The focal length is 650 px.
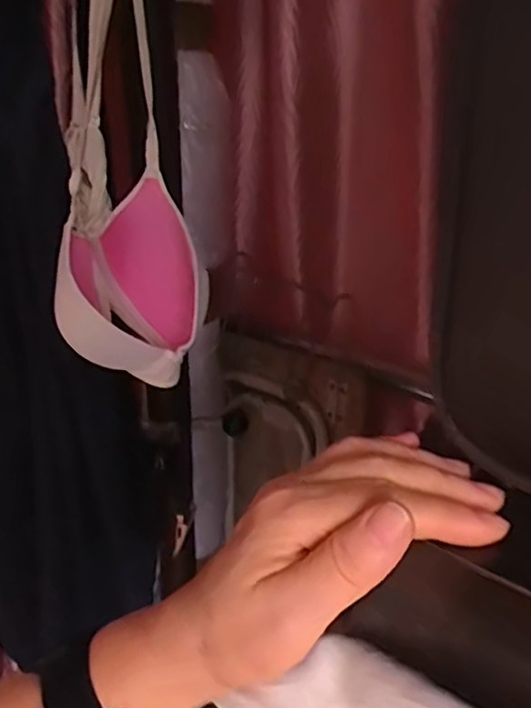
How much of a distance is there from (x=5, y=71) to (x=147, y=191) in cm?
18.2

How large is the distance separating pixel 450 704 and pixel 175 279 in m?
0.483

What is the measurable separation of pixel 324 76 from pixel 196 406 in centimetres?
47.0

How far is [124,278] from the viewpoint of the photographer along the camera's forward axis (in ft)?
1.984

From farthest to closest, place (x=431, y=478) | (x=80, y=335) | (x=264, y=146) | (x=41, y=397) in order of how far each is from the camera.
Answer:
(x=264, y=146) > (x=41, y=397) > (x=80, y=335) > (x=431, y=478)

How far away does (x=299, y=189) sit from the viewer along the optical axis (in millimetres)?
875

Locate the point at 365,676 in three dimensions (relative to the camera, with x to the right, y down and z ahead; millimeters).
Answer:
(42, 134, 266)

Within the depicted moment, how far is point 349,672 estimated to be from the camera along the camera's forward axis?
27.0 cm

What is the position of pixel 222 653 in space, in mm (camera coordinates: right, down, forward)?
(-15, 106, 224)

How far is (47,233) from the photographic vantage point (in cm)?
64.1

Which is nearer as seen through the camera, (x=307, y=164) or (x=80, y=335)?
(x=80, y=335)

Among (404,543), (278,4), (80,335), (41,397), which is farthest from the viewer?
(278,4)

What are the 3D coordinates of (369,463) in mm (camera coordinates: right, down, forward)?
(40, 42, 248)

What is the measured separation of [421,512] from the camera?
8.92 inches

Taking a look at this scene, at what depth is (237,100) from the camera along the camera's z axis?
91.6 cm

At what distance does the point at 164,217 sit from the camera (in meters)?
0.583

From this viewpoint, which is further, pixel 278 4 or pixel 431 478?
pixel 278 4

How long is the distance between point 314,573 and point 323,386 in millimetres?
668

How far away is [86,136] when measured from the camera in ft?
1.774

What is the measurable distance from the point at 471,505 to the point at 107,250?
16.69 inches

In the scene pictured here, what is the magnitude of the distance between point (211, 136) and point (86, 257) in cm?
33.1

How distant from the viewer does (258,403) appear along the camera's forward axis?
934 millimetres

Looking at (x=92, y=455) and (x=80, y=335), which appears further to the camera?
(x=92, y=455)
